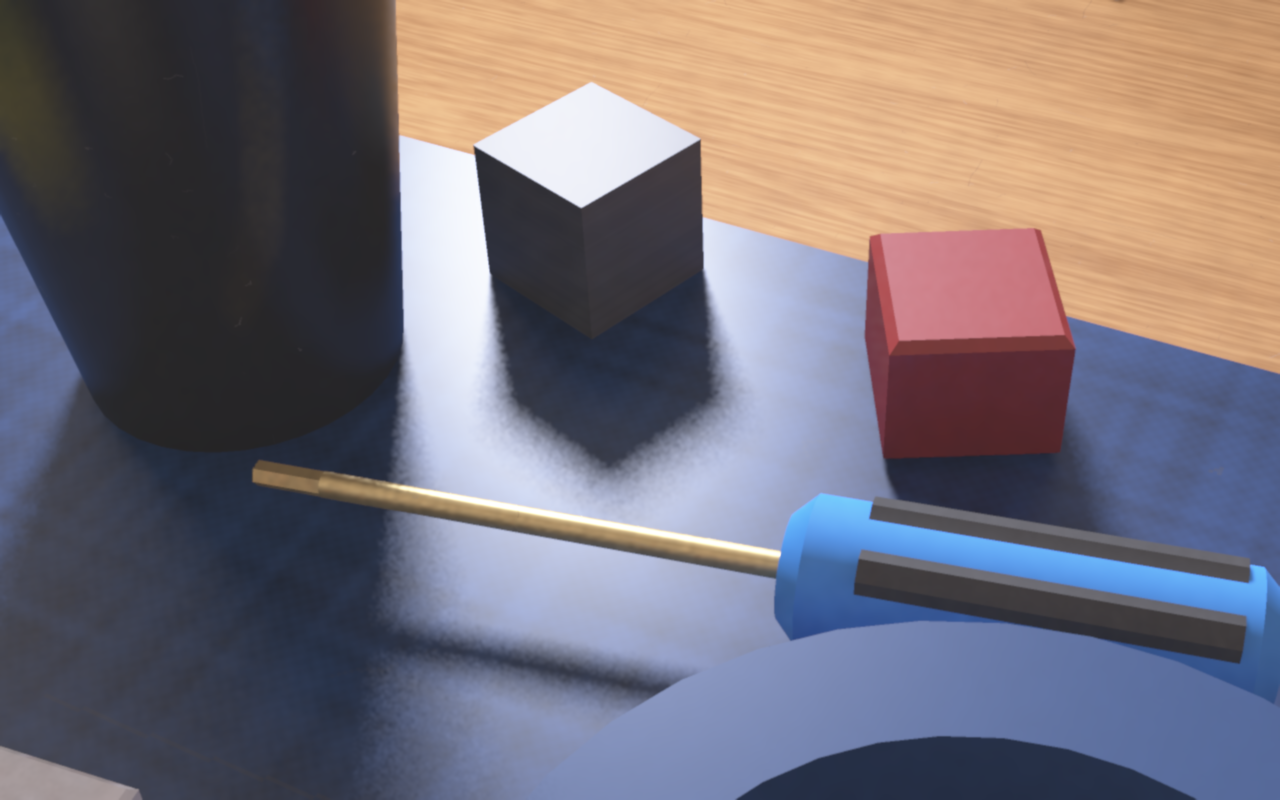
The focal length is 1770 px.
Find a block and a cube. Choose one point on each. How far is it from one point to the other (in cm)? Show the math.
Block: at (966, 344), depth ~ 23.9 cm
Cube: at (591, 207), depth ~ 26.2 cm
Gap across the image ~ 5.5 cm
Depth gap = 26.2 - 23.9 = 2.3 cm
Straight-line distance = sqrt(gap across the image**2 + depth gap**2) = sqrt(5.5**2 + 2.3**2) = 6.0 cm
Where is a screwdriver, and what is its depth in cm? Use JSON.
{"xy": [926, 571], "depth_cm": 20.9}
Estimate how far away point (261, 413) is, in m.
0.256
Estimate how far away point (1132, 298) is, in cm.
130.1
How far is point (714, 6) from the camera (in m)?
1.658
